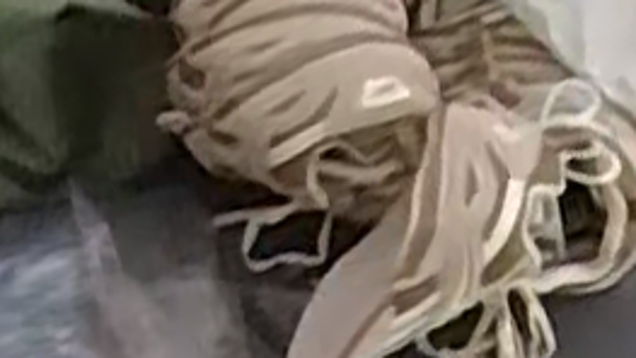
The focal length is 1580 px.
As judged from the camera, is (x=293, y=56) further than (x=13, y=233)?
No

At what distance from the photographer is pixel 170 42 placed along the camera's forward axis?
1.218m

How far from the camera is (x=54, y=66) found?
121.0 cm

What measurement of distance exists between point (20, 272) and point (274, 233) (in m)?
0.184

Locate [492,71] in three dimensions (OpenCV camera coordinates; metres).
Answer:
(0.126, -0.078, 1.167)

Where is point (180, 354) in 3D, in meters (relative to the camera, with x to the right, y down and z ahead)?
(-0.094, 0.120, 1.084)

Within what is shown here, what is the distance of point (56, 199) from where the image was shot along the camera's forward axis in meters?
1.254

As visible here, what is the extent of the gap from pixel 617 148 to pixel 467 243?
148 millimetres

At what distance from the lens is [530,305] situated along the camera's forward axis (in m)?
1.055

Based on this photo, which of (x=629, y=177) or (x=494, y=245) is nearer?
(x=494, y=245)

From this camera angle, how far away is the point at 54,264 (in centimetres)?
113.3

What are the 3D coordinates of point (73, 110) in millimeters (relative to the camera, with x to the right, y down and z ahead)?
(-196, -55, 1262)

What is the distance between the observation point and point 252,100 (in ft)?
3.501

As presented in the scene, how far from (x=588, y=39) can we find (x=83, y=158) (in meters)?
0.431

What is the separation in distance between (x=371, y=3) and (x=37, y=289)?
1.015ft

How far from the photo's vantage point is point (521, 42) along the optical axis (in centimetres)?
115.5

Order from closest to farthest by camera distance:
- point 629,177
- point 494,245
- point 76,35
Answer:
point 494,245 < point 629,177 < point 76,35

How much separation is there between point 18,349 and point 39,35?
0.246m

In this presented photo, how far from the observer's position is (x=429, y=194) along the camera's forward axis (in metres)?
0.992

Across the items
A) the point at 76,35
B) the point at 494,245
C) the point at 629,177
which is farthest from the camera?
the point at 76,35

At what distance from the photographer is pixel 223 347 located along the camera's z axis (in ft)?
3.726

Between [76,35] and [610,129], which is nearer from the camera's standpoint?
[610,129]

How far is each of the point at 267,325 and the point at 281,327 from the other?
0.036 ft
